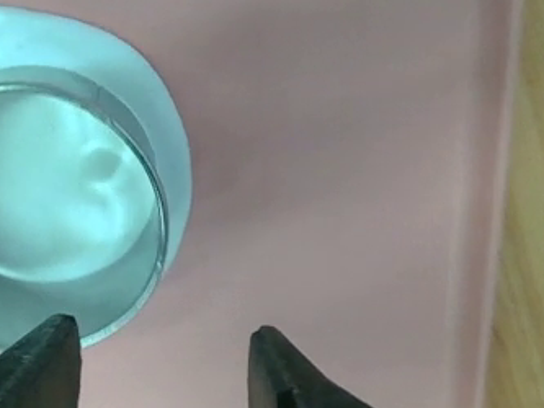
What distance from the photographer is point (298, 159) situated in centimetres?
21.3

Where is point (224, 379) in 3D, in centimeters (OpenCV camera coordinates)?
(-1.7, 6.0, 23.5)

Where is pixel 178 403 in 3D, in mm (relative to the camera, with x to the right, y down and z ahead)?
(-32, 69, 235)

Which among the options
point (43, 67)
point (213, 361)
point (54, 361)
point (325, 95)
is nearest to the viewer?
point (54, 361)

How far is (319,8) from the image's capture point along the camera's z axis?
0.20m

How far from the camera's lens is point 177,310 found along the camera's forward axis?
223 millimetres

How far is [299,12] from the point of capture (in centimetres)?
19.9

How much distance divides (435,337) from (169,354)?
0.296 ft

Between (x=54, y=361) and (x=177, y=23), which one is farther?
(x=177, y=23)

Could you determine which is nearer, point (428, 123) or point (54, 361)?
point (54, 361)

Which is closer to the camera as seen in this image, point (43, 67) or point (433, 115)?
point (43, 67)

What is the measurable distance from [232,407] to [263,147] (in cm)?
9.2

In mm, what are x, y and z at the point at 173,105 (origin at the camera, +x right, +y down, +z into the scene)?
(-29, -28, 201)

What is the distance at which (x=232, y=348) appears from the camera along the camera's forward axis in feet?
0.76

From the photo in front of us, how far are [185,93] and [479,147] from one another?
0.297 ft

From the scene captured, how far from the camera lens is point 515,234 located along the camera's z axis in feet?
0.77

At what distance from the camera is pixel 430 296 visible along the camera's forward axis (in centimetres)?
23.7

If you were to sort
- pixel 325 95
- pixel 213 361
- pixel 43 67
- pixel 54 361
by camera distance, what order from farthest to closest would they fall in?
pixel 213 361 > pixel 325 95 > pixel 43 67 > pixel 54 361

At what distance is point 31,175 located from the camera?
197 mm

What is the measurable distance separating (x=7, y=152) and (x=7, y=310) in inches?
1.77

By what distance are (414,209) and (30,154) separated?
0.386ft

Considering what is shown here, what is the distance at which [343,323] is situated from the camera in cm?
23.5

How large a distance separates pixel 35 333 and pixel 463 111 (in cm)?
14.6
